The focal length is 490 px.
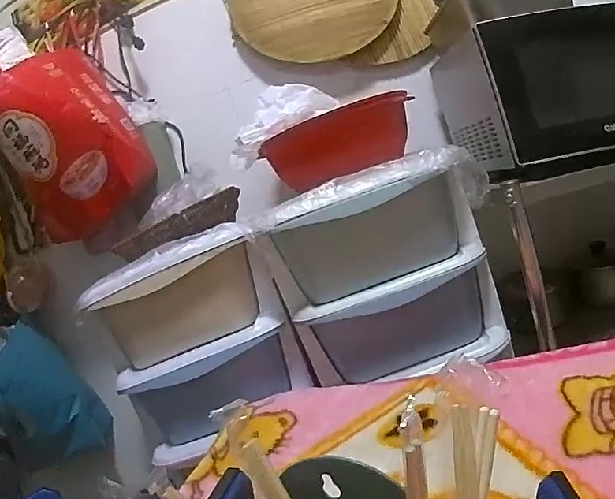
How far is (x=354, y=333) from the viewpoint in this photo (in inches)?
31.71

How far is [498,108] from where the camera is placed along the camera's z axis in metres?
0.736

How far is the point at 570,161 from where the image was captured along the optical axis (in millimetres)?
712

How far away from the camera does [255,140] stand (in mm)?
812

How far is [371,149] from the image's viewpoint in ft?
2.615

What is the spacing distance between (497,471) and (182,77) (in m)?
1.046

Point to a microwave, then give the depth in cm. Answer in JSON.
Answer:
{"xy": [597, 76], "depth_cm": 66.9}

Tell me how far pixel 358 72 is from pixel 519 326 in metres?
0.676

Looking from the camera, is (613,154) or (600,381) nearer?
(600,381)

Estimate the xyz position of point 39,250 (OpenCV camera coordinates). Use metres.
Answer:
(-0.680, -0.034, 1.093)

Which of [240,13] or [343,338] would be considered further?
[240,13]

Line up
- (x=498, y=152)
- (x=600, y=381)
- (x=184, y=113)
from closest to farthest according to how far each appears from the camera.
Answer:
1. (x=600, y=381)
2. (x=498, y=152)
3. (x=184, y=113)

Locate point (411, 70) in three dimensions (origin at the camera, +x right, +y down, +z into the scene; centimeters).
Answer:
(22.1, -42.7, 106.5)

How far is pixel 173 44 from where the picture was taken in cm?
107.4

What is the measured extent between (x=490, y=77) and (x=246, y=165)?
0.475m

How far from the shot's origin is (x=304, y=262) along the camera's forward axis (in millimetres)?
788

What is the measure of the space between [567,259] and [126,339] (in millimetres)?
992

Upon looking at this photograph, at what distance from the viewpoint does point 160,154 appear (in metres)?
1.056
